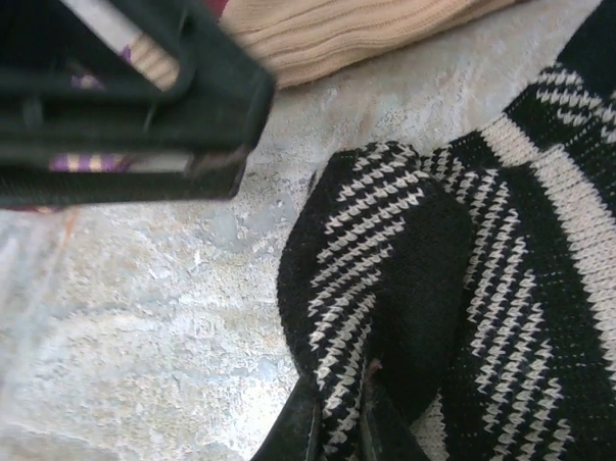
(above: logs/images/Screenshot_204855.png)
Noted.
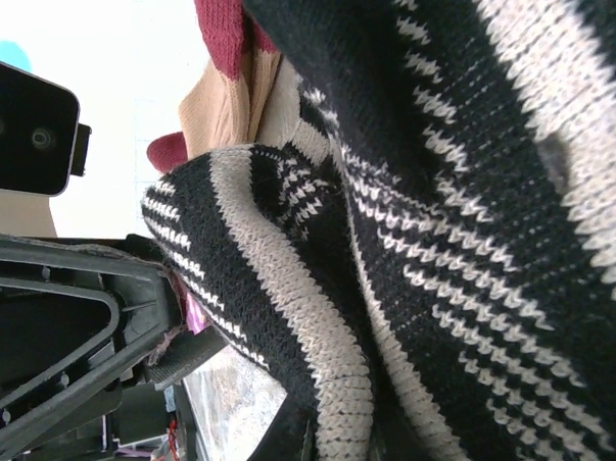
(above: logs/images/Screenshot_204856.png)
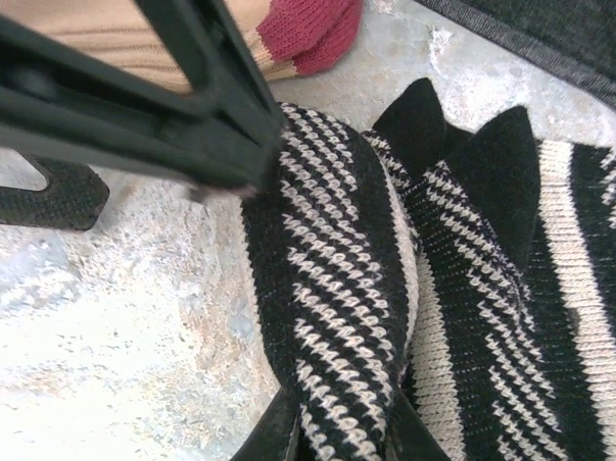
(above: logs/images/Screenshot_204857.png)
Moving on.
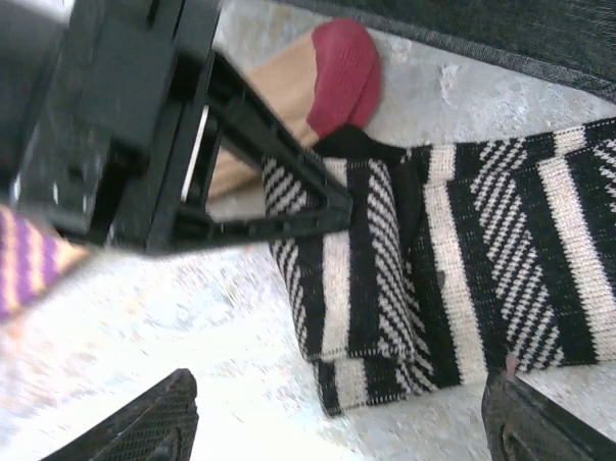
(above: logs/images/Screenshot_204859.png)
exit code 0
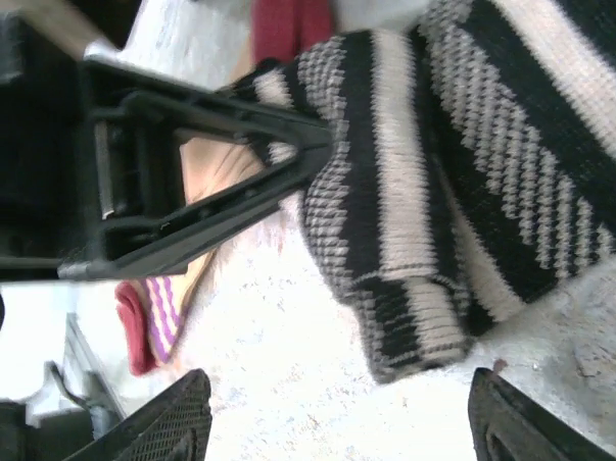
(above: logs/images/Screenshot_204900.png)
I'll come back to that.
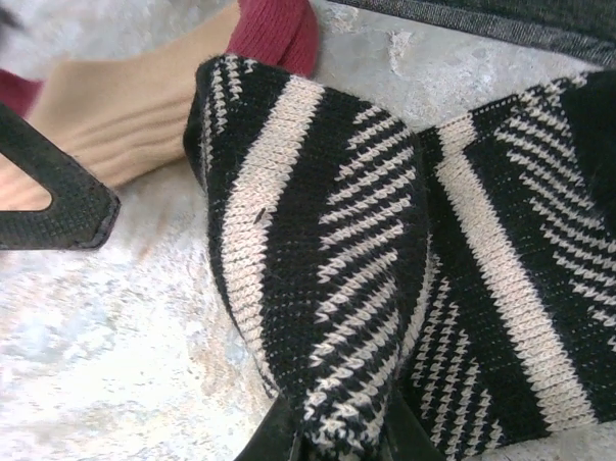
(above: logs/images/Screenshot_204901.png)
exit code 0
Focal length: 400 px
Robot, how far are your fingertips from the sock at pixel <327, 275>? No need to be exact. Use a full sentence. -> The gap between the jaw tips and the sock at pixel <327, 275> is about 4 cm.
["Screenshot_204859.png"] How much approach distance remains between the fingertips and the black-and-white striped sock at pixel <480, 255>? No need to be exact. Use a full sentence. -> Counting only the direction the gripper points, the black-and-white striped sock at pixel <480, 255> is ahead of the jaw tips by 7 cm.
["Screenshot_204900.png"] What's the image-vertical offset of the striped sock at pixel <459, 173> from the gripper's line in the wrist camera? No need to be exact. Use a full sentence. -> From the hand camera's perspective, the striped sock at pixel <459, 173> is offset from the gripper centerline by 4 cm up.
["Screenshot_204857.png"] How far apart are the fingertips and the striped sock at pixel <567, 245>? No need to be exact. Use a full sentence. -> The gap between the jaw tips and the striped sock at pixel <567, 245> is about 8 cm.
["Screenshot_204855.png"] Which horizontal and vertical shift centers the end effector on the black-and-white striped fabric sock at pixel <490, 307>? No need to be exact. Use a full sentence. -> Pointing the fingers straight at the black-and-white striped fabric sock at pixel <490, 307> calls for a shift of 3 cm to the right and 2 cm up.
